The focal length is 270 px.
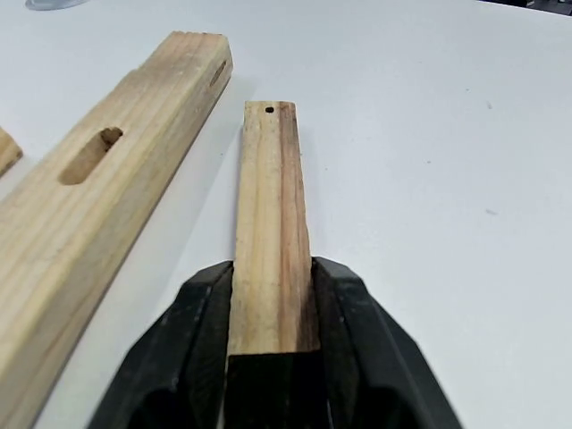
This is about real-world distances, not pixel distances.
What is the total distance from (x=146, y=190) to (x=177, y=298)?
68 millimetres

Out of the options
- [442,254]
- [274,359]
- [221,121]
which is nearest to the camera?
[274,359]

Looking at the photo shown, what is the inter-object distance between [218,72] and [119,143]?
0.268ft

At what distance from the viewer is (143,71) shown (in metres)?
0.153

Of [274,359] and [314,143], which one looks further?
[314,143]

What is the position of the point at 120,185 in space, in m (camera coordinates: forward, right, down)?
(0.105, -0.062, -0.021)

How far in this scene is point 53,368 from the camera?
8.4cm

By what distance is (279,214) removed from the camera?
0.107 meters

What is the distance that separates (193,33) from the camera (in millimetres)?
175

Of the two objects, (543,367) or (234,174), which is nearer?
(543,367)

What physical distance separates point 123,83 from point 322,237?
135 millimetres

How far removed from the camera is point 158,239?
0.389 feet

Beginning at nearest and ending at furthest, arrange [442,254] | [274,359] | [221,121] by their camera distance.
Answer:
[274,359], [442,254], [221,121]

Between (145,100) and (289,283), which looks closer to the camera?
(289,283)

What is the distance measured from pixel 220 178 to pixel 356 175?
0.229 ft

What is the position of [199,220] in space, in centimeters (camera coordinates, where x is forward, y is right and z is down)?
(12.5, -3.8, -0.8)

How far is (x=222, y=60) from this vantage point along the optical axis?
0.554ft

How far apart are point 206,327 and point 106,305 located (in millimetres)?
59

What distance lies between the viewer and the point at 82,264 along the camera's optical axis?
89 mm

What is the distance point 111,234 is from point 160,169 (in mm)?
40

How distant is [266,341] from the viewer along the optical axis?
0.272 ft

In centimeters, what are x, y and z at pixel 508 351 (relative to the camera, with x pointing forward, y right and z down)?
(9.6, 8.1, 4.0)

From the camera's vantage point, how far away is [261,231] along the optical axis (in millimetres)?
103
